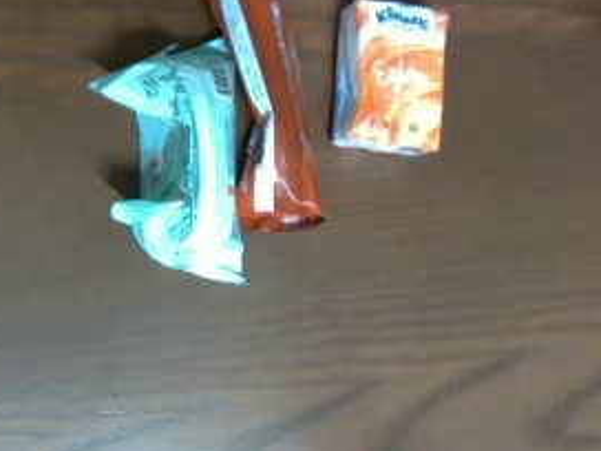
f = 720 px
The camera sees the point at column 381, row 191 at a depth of 413 mm.
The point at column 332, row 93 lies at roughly 407 mm from the camera.
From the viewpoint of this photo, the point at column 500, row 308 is 430 mm away.
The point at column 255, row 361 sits 386 mm from the camera.
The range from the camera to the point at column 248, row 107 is 376 mm.
